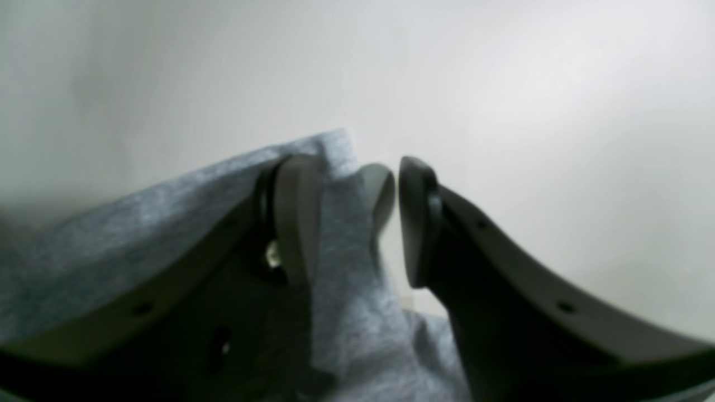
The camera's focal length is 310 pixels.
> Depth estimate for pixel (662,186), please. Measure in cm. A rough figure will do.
13
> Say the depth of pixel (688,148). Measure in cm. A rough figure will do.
13
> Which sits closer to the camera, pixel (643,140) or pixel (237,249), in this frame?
pixel (237,249)
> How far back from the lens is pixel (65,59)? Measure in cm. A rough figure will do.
10
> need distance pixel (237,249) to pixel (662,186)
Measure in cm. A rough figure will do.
17
